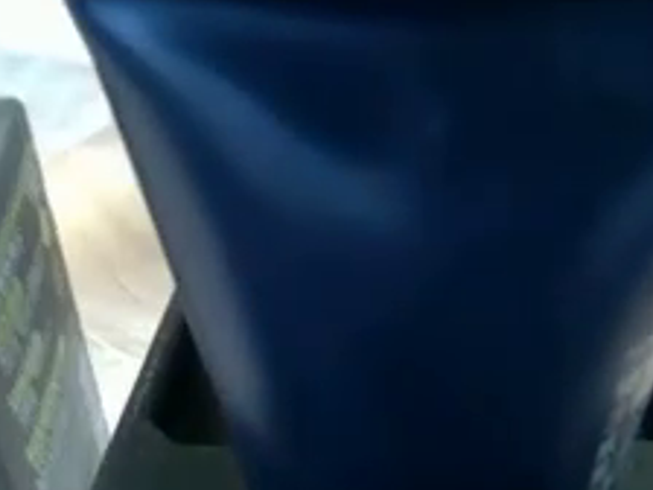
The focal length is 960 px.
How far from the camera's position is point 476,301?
5.2 cm

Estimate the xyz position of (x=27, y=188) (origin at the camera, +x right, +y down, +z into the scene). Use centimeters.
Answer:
(-5.3, -1.0, 17.0)

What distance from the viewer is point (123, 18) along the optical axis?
48 millimetres

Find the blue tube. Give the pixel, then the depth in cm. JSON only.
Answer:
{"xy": [467, 109], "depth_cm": 4.6}

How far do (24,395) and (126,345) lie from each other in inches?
3.49

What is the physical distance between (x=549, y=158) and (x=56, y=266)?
0.508 ft

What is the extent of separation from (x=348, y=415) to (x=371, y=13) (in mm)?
25

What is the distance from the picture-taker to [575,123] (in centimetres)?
4.7

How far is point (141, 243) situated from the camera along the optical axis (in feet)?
0.890

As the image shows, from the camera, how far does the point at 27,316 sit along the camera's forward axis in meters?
0.168

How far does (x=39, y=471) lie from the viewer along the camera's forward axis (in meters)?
0.171

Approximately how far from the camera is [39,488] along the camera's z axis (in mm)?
170

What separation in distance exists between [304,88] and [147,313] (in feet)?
0.728

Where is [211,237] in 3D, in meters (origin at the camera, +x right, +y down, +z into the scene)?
(-0.006, 0.000, 0.053)

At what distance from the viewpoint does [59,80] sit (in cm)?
22.0
